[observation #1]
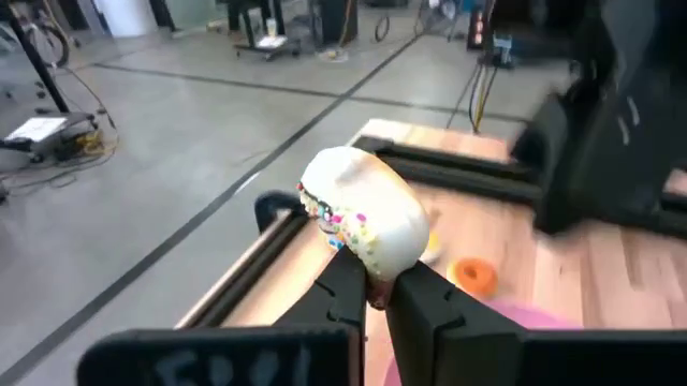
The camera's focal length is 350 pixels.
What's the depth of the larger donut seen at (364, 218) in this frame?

0.3 feet

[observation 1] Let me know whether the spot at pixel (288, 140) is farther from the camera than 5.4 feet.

yes

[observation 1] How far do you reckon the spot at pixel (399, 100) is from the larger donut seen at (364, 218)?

9.9 feet

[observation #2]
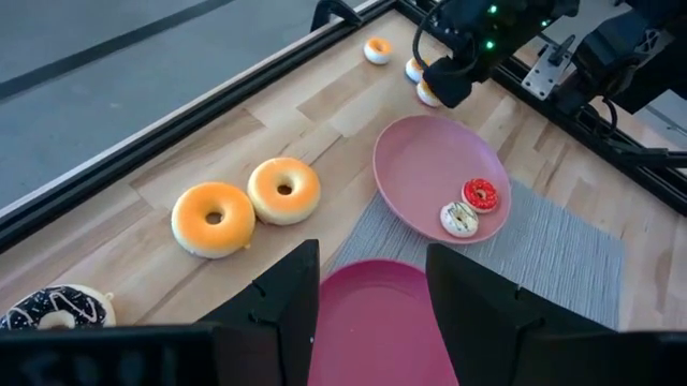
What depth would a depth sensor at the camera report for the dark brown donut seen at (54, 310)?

0.9 feet

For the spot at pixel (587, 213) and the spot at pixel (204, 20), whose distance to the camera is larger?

the spot at pixel (204, 20)

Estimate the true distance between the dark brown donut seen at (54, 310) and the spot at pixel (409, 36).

2.1 feet

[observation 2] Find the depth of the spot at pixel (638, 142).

2.0 feet

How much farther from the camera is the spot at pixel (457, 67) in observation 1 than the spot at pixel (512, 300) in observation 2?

11.5 feet

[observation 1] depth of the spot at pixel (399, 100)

9.7 feet

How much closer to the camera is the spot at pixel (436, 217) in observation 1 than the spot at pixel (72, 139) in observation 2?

2.7 feet

